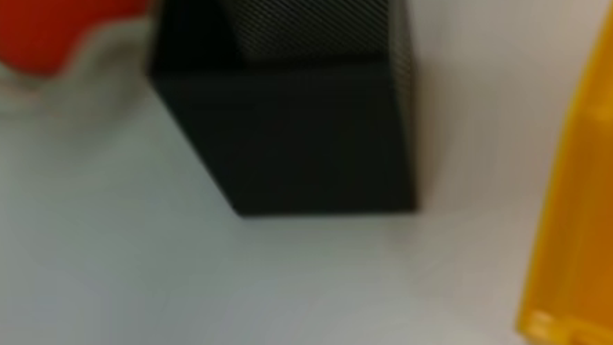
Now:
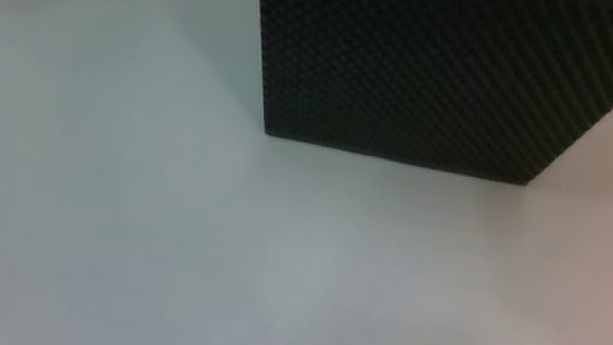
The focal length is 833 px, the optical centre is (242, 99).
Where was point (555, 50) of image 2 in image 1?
[341, 105]
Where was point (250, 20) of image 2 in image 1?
hidden
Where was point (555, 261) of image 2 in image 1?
[440, 256]
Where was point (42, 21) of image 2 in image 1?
[71, 169]
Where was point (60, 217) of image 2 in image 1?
[98, 297]
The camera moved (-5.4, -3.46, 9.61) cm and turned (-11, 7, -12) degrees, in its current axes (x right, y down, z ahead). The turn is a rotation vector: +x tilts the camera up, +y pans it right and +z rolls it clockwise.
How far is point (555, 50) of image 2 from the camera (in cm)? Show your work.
In image 1: (341, 105)
Lens distortion: small
Without the rotation = (341, 105) rotated by (11, -7, 12) degrees = (253, -45)
Shift in x = 253 - 555 = -302 px
Pixels from centre = 253 - 242 = 11 px
Depth = (focal length · move right - pixels from centre · move ahead) / shift = (833 · (-5.4) - 11 · 9.61) / (-302) = (-4498.2 - 105.71) / (-302) = -4603.91 / (-302) = 15.2 cm
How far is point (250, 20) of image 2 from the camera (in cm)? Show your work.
In image 1: hidden, so can't triangulate
Estimated depth ≈ 24.4 cm
